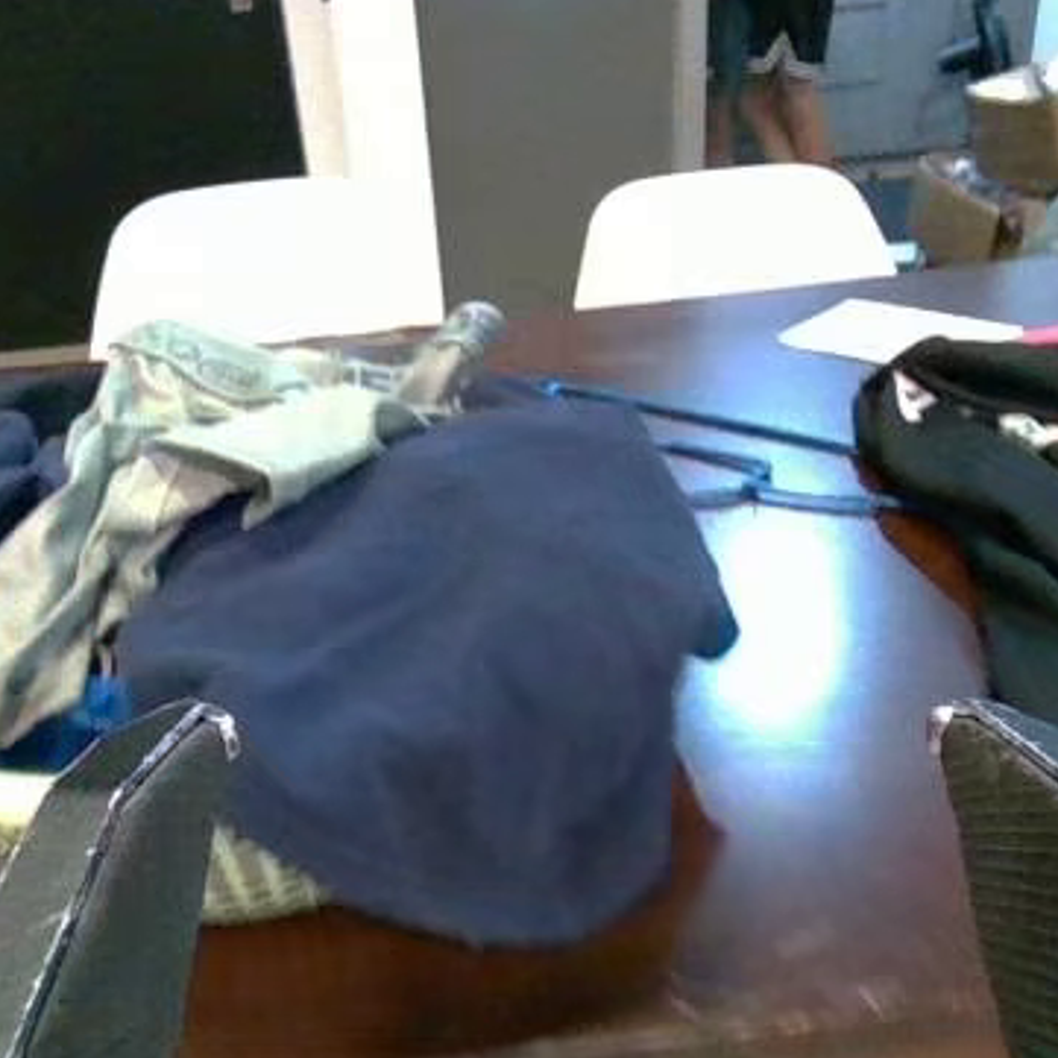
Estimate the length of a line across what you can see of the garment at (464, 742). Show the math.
True size ≈ 15.3 cm
Opposite edges: (358, 472), (542, 941)
Apparent size = √((542 - 358)² + (941 - 472)²) = 504 px
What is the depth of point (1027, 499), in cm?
51.7
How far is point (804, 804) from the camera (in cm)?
39.8
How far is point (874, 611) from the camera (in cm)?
50.4
